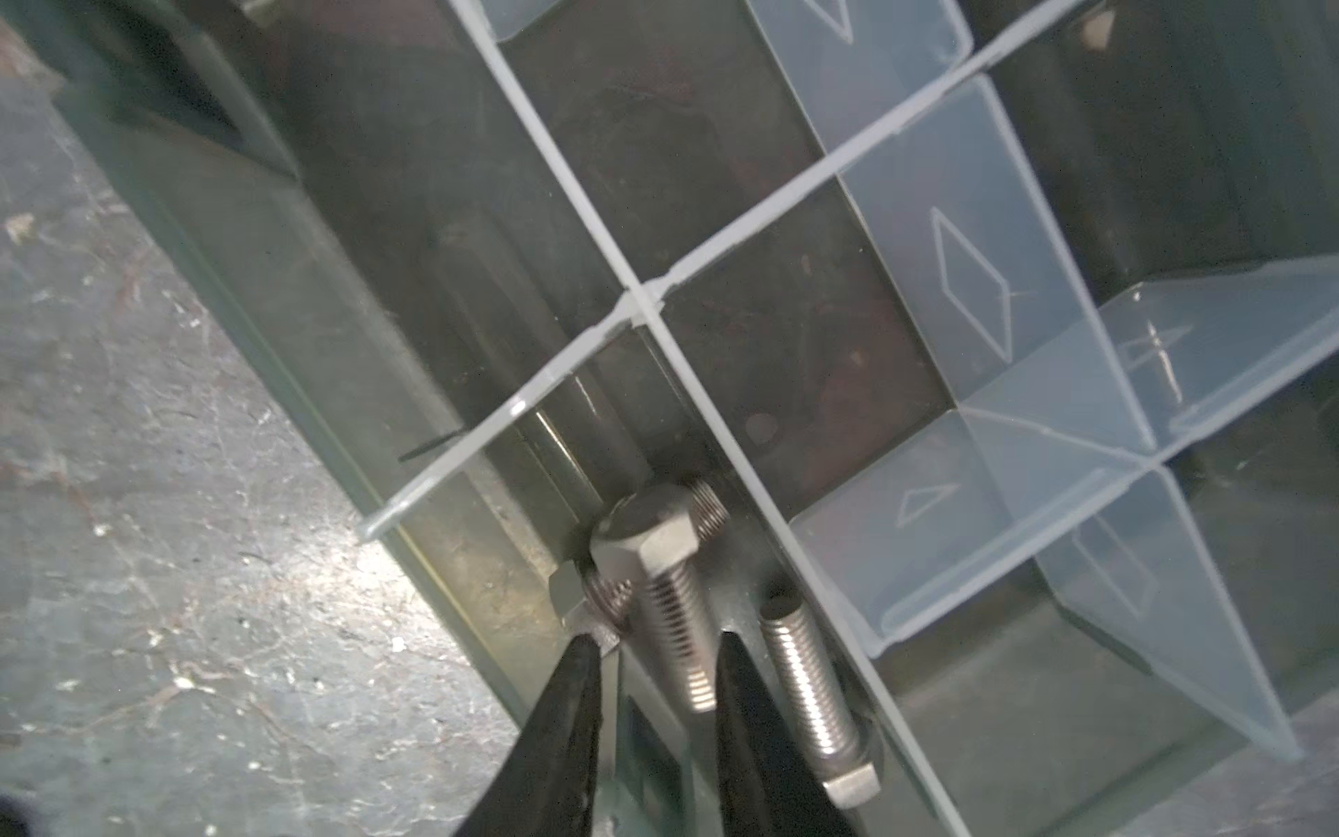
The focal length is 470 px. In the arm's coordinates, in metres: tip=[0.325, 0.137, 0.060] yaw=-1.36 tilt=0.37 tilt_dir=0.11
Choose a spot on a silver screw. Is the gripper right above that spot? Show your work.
Silver screw: at (674, 581)
Going straight down, the gripper lands at: (649, 611)
Gap right in the picture ≈ 0.007 m
Gap up in the picture ≈ 0.008 m
Picture right, in the arm's axes = (cos(yaw), sin(yaw)) = (cos(-1.36), sin(-1.36)) = (0.209, -0.978)
Picture up, in the arm's axes = (-sin(yaw), cos(yaw)) = (0.978, 0.209)
Move = gap right * picture right + gap up * picture up = 0.007 * (0.209, -0.978) + 0.008 * (0.978, 0.209) = (0.009, -0.005) m
Target = tip + move = (0.325, 0.137) + (0.009, -0.005) = (0.334, 0.132) m
Length of the move = sqrt(0.009^2 + (-0.005)^2) = 0.010 m
Lined up (within 0.02 m)? 0.010 < 0.02, so yes
